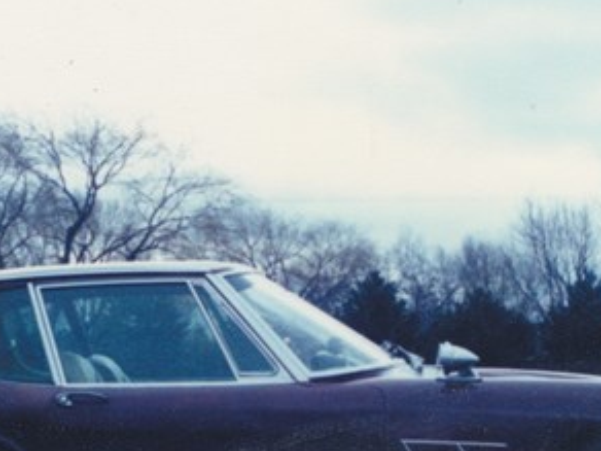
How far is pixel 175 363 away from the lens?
6.76m

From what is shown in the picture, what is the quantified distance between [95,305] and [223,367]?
0.63m

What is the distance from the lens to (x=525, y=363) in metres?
52.6

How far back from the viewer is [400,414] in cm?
654

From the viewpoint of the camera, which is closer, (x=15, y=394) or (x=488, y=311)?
(x=15, y=394)

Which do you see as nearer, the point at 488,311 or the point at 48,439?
the point at 48,439

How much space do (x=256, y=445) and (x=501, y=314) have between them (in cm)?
4742

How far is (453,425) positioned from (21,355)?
183 cm

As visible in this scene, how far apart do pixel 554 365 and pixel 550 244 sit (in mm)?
27309

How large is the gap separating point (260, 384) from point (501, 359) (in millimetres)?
45627

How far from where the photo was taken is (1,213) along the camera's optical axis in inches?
2157

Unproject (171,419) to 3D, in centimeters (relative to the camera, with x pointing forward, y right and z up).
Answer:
(654, -52, -78)

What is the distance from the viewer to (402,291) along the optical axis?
74682 millimetres

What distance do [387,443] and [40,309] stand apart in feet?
5.27

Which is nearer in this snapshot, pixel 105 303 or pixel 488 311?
pixel 105 303

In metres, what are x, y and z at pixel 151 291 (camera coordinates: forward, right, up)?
(6.91, -0.63, -0.28)

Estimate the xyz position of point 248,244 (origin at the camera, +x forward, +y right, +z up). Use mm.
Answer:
(65428, -2104, -744)

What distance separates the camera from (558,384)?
6750mm

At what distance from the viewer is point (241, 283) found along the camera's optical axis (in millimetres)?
7089

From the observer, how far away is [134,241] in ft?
184

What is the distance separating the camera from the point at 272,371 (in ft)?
22.0
